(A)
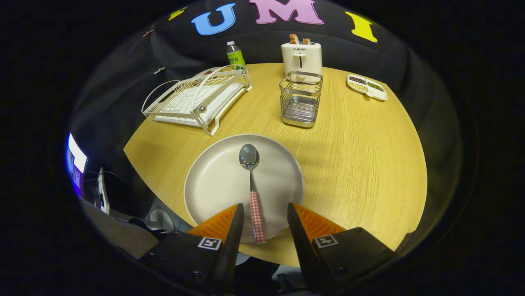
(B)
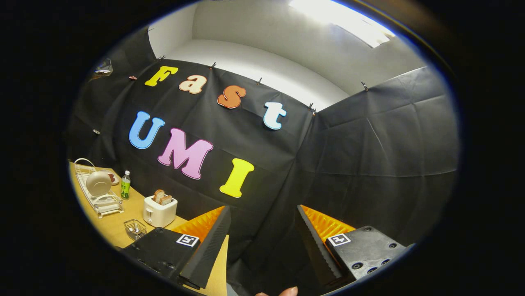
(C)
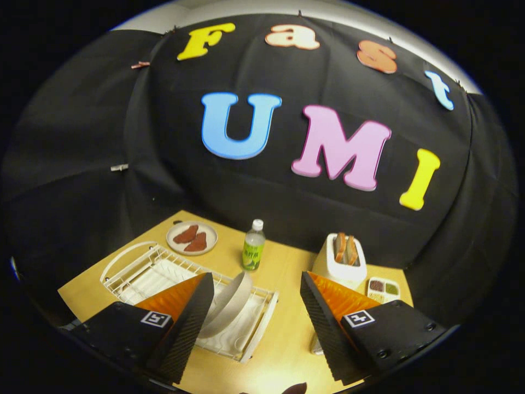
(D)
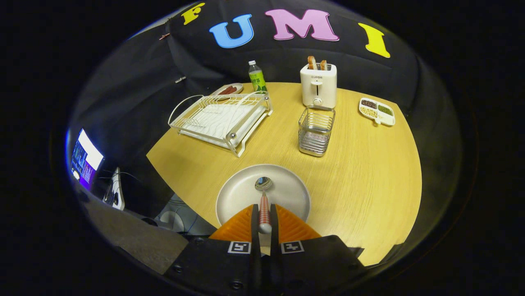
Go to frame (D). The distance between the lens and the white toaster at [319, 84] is 0.329 m.
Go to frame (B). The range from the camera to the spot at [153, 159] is 0.719 m.
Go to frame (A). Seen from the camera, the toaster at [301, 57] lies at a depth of 0.277 m.
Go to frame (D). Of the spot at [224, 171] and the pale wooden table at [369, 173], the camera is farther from the spot at [224, 171].
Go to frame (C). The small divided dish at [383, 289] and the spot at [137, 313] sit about 0.679 m from each other.
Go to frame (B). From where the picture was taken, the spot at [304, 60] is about 1.626 m away.
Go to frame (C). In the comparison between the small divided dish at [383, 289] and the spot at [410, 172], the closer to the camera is the small divided dish at [383, 289].
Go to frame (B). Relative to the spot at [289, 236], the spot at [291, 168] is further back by 0.395 m.
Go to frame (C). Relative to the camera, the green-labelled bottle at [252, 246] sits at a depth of 0.472 m.
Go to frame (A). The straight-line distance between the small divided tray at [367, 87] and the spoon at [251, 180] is 0.481 m.
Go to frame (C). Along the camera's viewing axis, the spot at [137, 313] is 0.058 m out.
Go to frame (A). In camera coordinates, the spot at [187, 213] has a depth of 0.190 m.
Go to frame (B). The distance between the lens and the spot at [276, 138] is 1.052 m.
